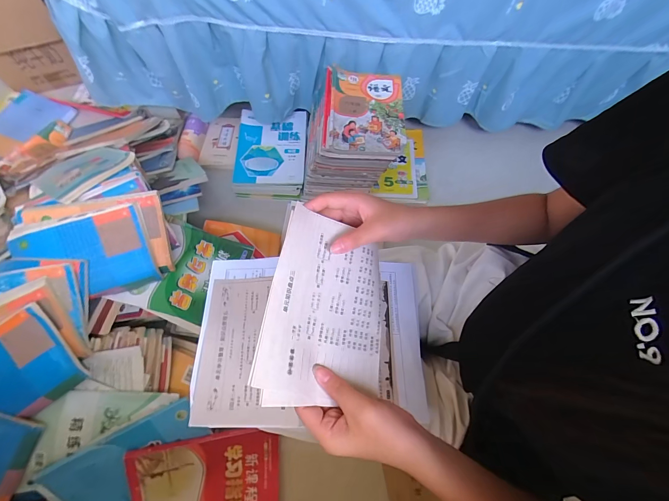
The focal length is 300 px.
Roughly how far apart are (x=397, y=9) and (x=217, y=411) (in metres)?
0.886

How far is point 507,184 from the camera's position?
3.911 ft

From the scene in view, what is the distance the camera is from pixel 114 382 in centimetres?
62.1

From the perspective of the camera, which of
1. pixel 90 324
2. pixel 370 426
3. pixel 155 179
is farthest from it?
pixel 155 179

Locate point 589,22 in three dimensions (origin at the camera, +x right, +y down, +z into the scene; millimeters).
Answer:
(637, -571, 746)

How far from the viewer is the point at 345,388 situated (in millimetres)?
269

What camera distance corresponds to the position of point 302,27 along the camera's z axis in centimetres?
73.1

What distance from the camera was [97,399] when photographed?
603 mm

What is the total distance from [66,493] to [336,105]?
1005 mm

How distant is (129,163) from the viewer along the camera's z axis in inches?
28.12

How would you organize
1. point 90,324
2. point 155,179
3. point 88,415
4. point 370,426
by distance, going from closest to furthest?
point 370,426
point 88,415
point 90,324
point 155,179

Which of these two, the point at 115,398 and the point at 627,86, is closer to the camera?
the point at 115,398

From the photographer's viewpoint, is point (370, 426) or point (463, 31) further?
point (463, 31)

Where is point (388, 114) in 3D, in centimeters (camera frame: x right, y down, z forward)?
(13.6, -34.5, 75.5)

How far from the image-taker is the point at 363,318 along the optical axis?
1.043ft

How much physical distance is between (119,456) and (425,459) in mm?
663

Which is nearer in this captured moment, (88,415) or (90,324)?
(88,415)

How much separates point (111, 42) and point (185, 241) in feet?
1.972

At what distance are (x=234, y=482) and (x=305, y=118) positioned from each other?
103.2 centimetres

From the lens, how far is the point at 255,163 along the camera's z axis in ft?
3.022

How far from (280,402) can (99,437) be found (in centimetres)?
58.0

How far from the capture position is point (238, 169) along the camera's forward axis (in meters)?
0.906

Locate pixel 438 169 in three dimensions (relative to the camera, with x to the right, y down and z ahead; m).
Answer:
(0.394, -0.305, 1.124)
